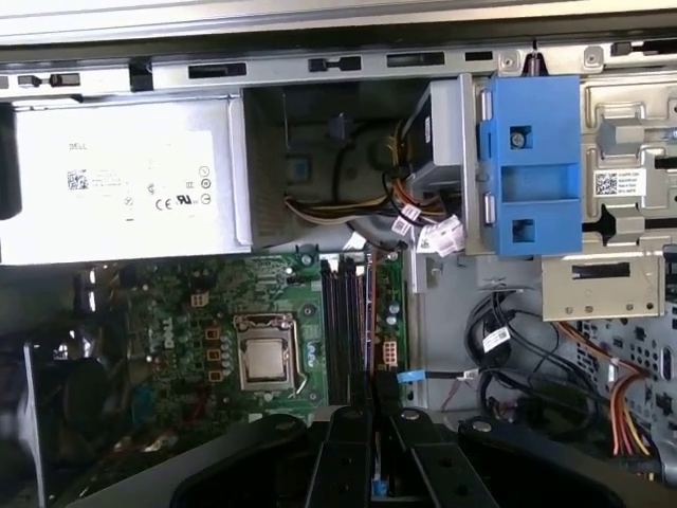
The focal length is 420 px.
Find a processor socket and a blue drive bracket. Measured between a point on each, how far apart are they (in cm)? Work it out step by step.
Processor socket: at (267, 336), depth: about 35.3 cm
Blue drive bracket: at (530, 138), depth: about 19.3 cm
Offset across the image: about 19.3 cm
Depth offset = 35.3 - 19.3 = 16.0 cm
Total distance = sqrt(offset across the image^2 + depth offset^2) = sqrt(19.3^2 + 16.0^2) = 25.1 cm
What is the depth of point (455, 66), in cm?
19.3
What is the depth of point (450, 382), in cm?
37.2
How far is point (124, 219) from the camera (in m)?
0.208
